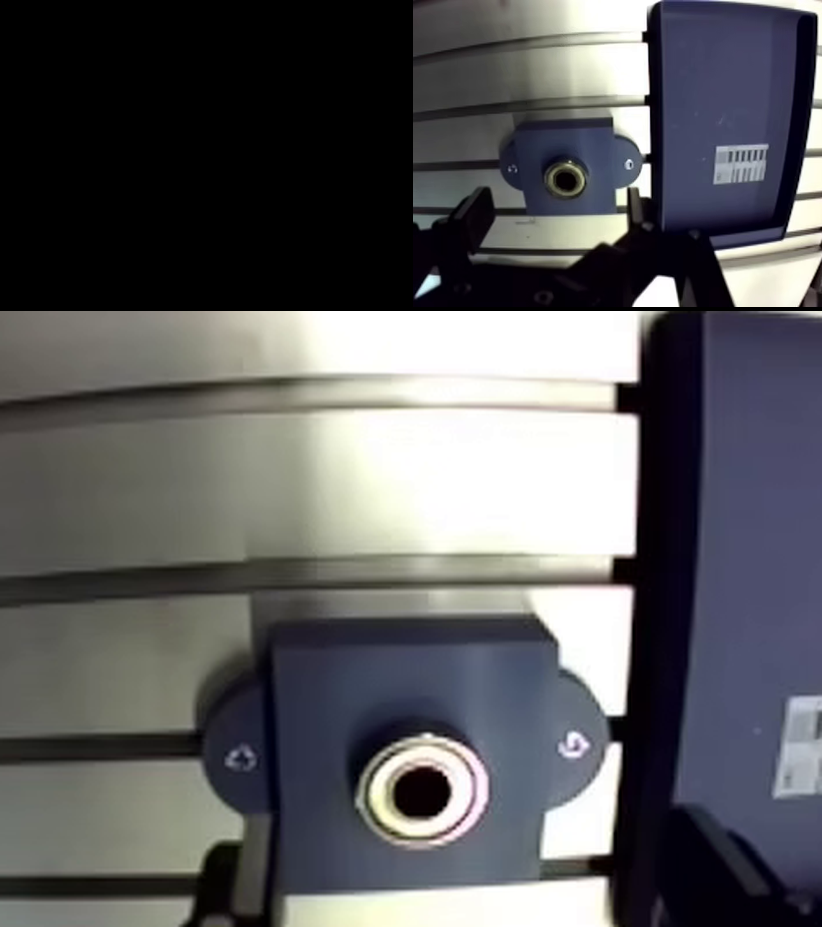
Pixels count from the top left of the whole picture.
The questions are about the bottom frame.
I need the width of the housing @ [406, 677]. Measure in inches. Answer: About 3 in.
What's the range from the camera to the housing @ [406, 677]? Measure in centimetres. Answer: I'd estimate 23 cm.
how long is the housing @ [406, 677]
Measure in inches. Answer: 5 in end to end.
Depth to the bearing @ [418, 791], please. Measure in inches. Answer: Depth: 9 in.
